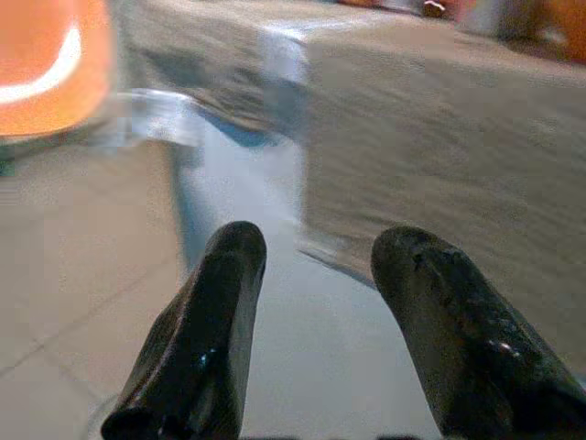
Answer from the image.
* **point (444, 130) z distance from camera:** 22.8 cm
* **point (20, 375) distance from viewpoint:** 84.4 cm
* **point (551, 110) distance from lens:** 19.2 cm
